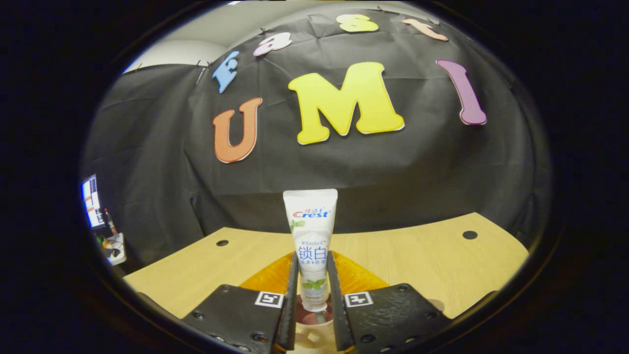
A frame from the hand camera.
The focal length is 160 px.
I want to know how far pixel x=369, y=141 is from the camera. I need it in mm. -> Close to 463 millimeters.
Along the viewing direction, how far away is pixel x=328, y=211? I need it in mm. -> Looks like 110 millimeters.
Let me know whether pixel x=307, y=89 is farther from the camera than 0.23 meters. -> yes
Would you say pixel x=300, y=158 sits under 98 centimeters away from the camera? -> yes
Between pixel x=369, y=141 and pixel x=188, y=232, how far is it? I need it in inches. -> I'd say 48.1 inches.
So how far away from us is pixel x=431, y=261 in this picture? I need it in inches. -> Pixel x=431, y=261 sits about 10.1 inches away.
